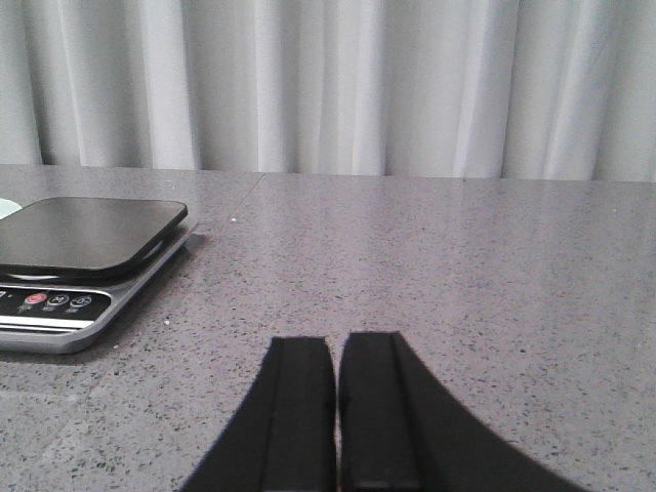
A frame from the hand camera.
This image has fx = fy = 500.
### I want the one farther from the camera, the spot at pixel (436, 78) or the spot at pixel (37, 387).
The spot at pixel (436, 78).

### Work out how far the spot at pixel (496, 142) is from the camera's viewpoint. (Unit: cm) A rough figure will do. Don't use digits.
Seventy-one centimetres.

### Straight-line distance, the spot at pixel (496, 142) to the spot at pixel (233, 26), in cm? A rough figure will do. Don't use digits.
Thirty-nine centimetres.

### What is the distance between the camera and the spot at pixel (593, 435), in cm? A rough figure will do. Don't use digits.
Twenty-five centimetres.

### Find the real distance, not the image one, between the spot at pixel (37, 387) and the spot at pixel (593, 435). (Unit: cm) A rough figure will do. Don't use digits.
Twenty-nine centimetres.

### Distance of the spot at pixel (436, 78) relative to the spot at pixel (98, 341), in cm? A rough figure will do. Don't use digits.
Fifty-five centimetres.

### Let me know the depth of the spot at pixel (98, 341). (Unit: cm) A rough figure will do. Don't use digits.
Thirty-two centimetres.

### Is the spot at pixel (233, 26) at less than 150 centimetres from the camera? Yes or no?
Yes.

